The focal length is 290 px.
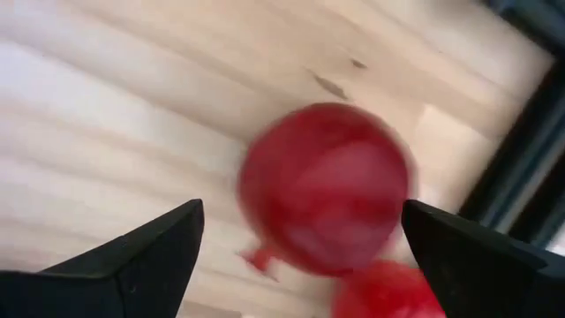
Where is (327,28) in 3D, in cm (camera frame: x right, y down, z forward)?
(2.5, -7.4, 15.9)

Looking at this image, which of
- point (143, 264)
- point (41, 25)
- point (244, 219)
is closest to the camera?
point (143, 264)

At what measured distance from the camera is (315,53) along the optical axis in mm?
162

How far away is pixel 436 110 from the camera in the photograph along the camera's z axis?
18.8cm

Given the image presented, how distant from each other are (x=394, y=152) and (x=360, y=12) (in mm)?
88

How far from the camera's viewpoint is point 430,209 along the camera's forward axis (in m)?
0.094

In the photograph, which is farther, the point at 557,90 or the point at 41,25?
the point at 557,90

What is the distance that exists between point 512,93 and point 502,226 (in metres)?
0.094

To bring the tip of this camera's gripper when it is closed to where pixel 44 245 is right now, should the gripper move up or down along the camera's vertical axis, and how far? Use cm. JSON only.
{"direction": "down", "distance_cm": 2.9}

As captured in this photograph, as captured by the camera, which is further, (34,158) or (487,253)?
(34,158)

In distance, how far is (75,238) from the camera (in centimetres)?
16.4

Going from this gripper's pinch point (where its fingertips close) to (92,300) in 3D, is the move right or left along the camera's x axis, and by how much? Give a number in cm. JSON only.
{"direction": "left", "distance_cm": 4.5}

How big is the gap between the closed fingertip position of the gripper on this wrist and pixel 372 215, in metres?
0.029

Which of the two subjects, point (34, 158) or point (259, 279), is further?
point (259, 279)

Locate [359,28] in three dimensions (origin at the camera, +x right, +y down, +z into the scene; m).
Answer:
(0.045, -0.075, 0.162)

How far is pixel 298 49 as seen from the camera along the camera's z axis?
0.159 meters

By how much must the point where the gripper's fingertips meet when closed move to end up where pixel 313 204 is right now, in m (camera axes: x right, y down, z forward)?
(0.002, -0.001, 0.005)

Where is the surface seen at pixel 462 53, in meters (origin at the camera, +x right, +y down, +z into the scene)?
(0.114, -0.068, 0.179)

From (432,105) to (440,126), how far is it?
0.017 meters

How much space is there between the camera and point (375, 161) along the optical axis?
0.118m

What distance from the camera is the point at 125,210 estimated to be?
166 millimetres

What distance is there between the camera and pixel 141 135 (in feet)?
0.510

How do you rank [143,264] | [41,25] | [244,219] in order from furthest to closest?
[244,219] → [41,25] → [143,264]

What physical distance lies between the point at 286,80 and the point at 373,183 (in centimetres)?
7.9

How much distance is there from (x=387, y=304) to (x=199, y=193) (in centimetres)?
12.5

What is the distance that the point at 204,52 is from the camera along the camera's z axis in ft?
0.492

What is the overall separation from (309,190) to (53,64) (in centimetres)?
13.7
